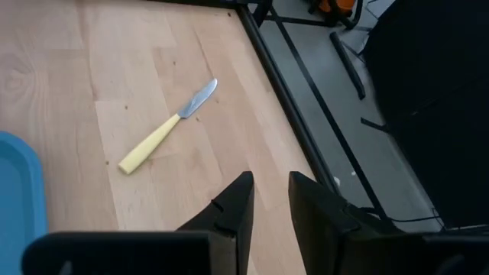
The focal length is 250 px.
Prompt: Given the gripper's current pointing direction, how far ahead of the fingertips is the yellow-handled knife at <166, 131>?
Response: 23.4 centimeters

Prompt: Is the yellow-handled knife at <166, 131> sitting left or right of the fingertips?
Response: left

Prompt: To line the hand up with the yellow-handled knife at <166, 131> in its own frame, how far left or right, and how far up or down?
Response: left by 12.3 centimeters, then down by 5.7 centimeters

